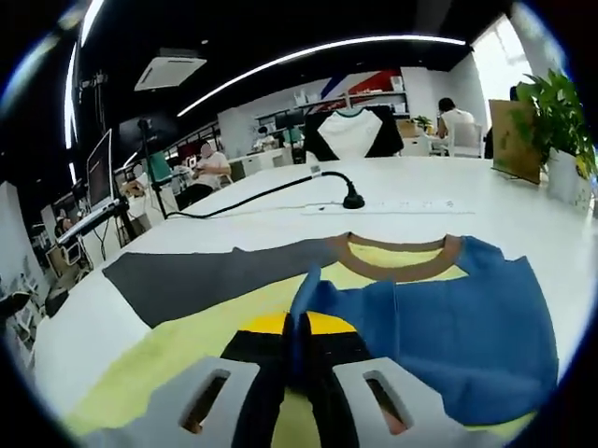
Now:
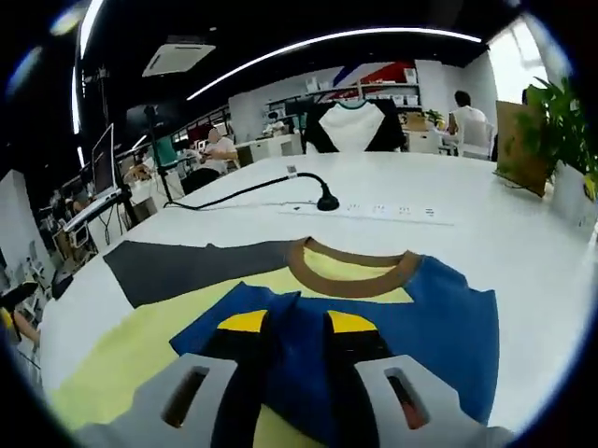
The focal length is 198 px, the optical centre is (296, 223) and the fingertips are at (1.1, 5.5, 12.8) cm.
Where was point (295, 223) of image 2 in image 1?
[323, 223]
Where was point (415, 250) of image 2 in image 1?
[453, 234]
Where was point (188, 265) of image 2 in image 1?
[213, 272]
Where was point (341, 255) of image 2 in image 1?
[388, 245]
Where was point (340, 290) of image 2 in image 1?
[399, 276]
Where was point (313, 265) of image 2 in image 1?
[364, 257]
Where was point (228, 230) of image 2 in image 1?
[248, 234]
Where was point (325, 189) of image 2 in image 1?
[351, 187]
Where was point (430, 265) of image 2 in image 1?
[471, 244]
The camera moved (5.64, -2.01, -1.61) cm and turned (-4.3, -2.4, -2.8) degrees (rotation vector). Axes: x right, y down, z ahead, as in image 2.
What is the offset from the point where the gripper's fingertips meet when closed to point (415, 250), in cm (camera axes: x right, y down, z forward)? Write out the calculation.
In image 1: (453, 234)
Lens distortion: too large to triangulate
Depth ≈ 19.1 cm
Right of the camera ≈ 13.3 cm
Down from the camera ≈ 3.1 cm
Offset = (right, down, depth) − fingertips = (13.3, 3.1, 19.1) − (1.1, 5.5, 12.8) = (12.2, -2.4, 6.3) cm
Between the fingers? no
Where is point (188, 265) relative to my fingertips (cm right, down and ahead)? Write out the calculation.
In image 1: (213, 272)
Lens distortion: too large to triangulate
Depth ≈ 23.6 cm
Right of the camera ≈ -14.7 cm
Down from the camera ≈ 5.7 cm
Offset = (right, down, depth) − fingertips = (-14.7, 5.7, 23.6) − (1.1, 5.5, 12.8) = (-15.8, 0.2, 10.8) cm
Between the fingers? no
